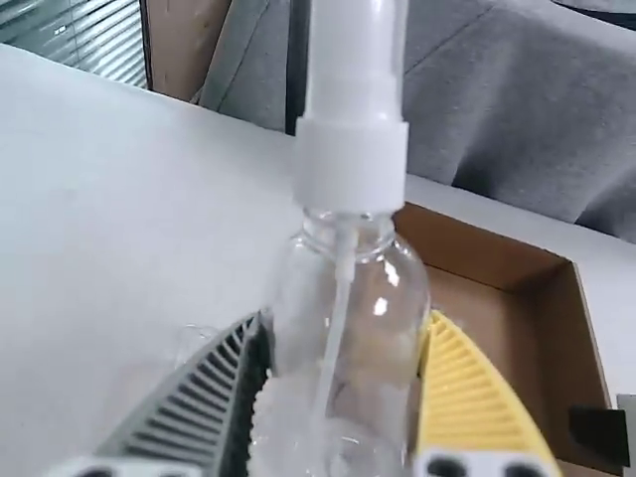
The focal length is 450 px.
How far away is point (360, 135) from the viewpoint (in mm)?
86

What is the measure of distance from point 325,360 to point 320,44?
0.222ft

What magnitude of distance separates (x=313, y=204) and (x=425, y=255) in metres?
0.29

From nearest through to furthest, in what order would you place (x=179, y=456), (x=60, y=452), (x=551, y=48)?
1. (x=179, y=456)
2. (x=60, y=452)
3. (x=551, y=48)

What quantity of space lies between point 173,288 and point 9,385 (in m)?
0.10

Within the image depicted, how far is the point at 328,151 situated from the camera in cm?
8.8

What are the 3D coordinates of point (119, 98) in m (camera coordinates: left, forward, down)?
(0.189, 0.427, -0.134)

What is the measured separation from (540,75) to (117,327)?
377 mm

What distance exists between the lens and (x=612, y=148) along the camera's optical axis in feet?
1.35

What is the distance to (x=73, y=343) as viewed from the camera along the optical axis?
0.26 metres

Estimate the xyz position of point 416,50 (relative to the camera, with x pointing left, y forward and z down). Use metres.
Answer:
(-0.083, 0.384, -0.163)

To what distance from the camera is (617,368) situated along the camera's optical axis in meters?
0.33

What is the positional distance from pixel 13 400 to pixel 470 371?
240 millimetres

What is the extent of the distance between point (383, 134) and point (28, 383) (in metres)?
0.25

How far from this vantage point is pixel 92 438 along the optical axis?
0.23 metres

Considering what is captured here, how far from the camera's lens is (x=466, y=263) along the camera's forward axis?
0.36 meters

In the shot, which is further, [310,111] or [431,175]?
[431,175]

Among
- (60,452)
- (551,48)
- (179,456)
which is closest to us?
(179,456)

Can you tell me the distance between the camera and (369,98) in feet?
0.28

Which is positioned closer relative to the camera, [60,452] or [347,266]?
[347,266]

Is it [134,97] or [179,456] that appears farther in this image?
[134,97]

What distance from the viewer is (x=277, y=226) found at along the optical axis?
356mm

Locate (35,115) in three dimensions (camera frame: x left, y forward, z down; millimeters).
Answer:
(244, 387, -108)
